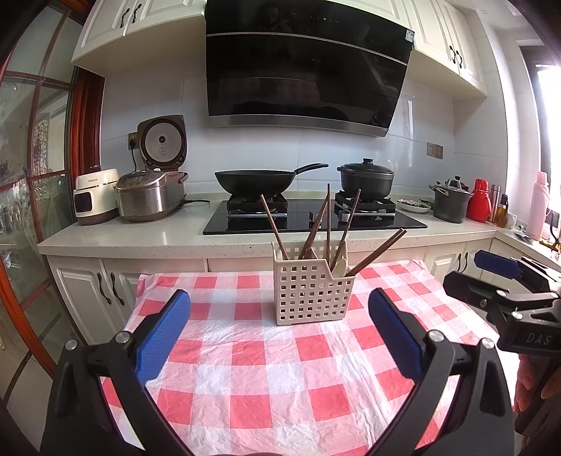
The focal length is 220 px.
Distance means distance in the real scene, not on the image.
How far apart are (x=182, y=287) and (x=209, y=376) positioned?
0.283 meters

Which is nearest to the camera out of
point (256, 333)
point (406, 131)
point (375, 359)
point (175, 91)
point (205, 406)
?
point (205, 406)

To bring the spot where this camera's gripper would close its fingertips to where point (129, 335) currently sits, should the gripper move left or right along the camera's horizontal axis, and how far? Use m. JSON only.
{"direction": "left", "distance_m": 0.063}

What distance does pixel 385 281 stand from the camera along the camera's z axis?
0.533m

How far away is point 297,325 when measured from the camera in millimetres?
396

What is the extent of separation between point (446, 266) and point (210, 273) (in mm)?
921

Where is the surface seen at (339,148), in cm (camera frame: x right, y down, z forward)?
(32.4, -44.2, 107.6)

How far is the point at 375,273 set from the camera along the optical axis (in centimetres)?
57.7

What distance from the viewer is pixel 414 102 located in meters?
1.013

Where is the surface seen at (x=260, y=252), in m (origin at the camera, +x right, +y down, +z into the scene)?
(-0.049, 0.055, 0.553)

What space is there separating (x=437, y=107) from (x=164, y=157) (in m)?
1.748

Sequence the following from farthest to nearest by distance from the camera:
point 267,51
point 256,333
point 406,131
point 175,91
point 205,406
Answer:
point 406,131 → point 175,91 → point 267,51 → point 256,333 → point 205,406

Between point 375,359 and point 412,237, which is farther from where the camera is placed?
point 412,237

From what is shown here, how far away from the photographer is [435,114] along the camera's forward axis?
1048mm

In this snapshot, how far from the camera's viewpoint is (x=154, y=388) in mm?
225

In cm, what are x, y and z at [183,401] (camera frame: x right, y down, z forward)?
(-13.9, 24.6, 21.7)

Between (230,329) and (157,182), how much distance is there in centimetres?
58.6

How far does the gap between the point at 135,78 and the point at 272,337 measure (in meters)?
1.378

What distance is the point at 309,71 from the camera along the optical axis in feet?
2.383

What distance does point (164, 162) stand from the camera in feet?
2.991

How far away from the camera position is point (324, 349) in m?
0.333

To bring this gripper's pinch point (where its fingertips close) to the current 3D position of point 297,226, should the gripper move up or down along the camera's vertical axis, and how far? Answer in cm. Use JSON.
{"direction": "up", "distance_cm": 5.0}

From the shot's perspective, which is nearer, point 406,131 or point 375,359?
point 375,359

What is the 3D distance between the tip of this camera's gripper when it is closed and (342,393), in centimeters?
25.2

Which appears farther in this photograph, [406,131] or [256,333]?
[406,131]

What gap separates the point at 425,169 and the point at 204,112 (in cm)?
138.9

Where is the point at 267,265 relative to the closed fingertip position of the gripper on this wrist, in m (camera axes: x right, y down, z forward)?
(-0.034, 0.058, 0.454)
